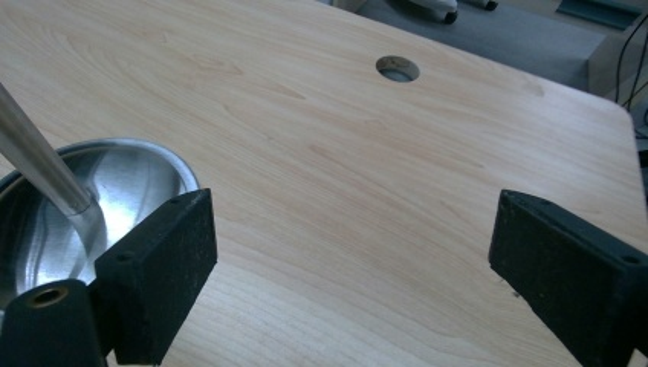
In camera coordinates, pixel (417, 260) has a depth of 23.3 centimetres.
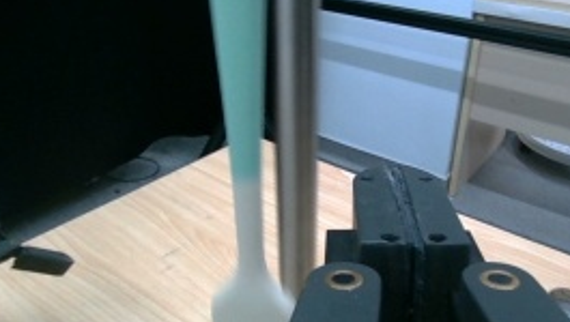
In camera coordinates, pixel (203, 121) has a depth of 189.7 centimetres.
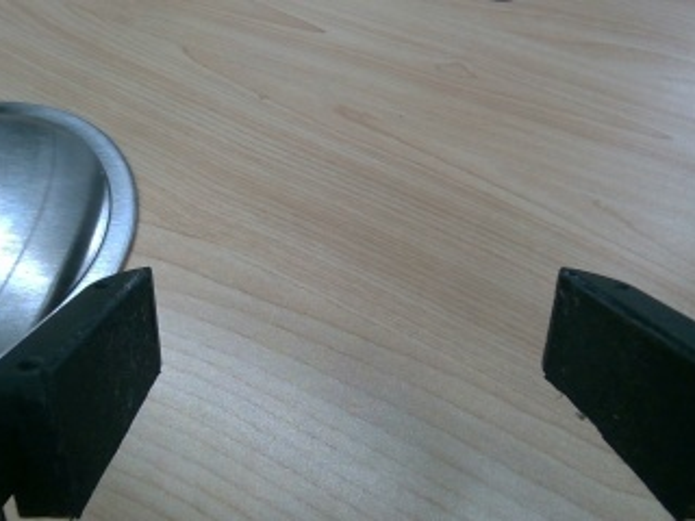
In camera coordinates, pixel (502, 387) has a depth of 15.4 centimetres.
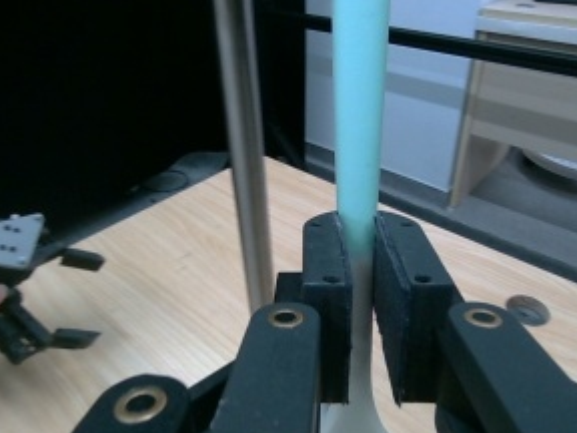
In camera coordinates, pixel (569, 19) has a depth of 116.4 centimetres.
